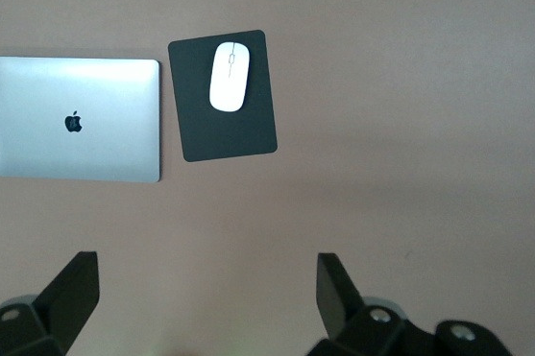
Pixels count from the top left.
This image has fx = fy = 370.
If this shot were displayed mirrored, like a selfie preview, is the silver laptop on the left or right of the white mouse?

Right

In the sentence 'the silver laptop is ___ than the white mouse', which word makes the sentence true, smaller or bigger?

Bigger

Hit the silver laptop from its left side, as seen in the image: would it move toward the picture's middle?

Yes

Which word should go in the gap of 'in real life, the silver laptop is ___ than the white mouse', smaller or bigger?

Bigger

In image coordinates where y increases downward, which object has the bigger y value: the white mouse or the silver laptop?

The silver laptop

